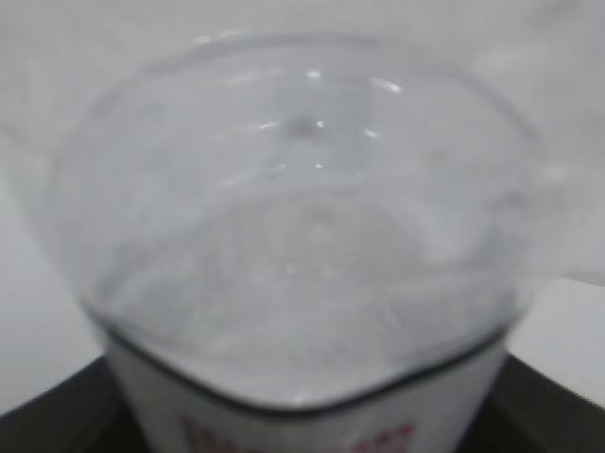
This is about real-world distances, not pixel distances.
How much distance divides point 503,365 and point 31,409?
0.078m

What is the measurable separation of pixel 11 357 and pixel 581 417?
0.295m

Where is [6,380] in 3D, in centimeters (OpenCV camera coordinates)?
(-16.4, 9.4, 25.6)

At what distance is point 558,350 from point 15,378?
0.325m

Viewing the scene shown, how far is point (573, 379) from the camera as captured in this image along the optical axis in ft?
0.926

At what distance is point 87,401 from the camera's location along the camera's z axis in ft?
0.231

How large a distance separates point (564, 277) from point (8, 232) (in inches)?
17.21

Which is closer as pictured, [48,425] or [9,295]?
[48,425]

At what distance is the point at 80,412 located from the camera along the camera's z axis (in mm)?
68

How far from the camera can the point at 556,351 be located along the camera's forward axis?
300 mm

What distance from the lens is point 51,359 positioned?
0.883ft

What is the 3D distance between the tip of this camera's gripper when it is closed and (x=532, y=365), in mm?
229

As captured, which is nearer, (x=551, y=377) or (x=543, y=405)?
(x=543, y=405)

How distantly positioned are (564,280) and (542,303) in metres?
0.039

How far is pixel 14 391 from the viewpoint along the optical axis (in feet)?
0.822

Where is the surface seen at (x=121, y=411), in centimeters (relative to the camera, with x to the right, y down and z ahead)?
(-2.7, 3.0, 6.8)

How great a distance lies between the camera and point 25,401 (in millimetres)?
246

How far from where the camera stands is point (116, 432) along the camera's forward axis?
0.211ft

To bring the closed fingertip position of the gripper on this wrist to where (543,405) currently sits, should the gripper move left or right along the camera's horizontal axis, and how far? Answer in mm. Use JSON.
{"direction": "right", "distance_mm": 37}

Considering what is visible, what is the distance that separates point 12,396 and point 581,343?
0.342 m

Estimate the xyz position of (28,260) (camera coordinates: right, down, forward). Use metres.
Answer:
(-0.197, 0.037, 0.334)

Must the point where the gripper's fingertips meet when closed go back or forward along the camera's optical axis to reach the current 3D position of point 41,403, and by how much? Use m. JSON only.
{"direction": "back", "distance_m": 0.051}

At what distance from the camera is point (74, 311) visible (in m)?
0.300

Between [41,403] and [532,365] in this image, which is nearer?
[41,403]

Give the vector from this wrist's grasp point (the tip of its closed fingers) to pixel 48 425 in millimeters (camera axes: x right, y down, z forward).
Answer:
(-34, 4, -57)
